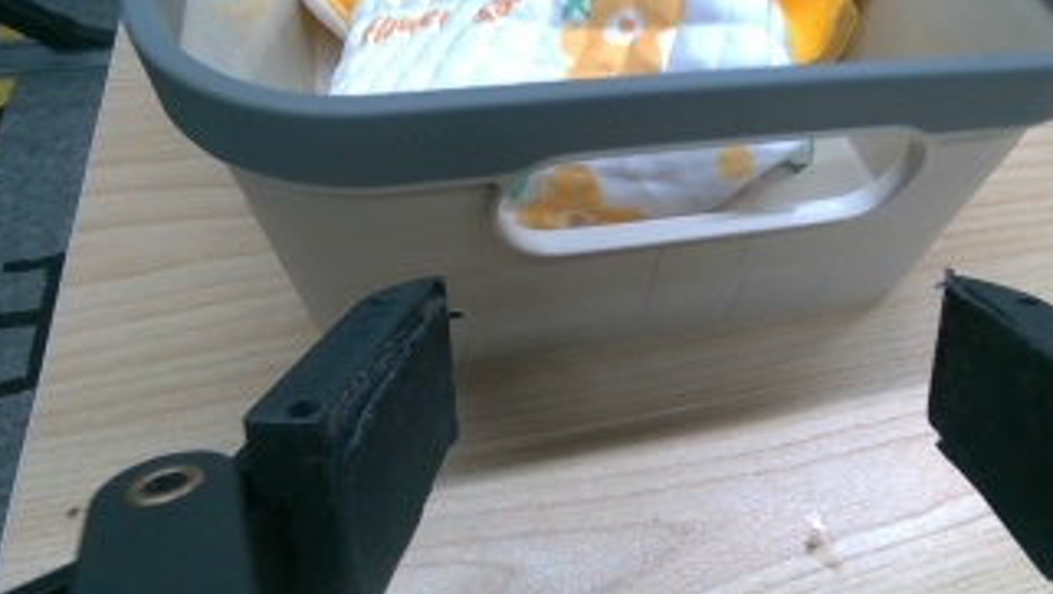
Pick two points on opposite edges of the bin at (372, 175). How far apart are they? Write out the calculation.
True span ~ 15.7 cm
Opposite edges: (175, 123), (1038, 123)
Span in pixels = 1038 - 175 = 863 px
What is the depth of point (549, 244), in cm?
14.1
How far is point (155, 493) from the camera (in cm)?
6.3
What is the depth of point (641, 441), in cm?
17.5
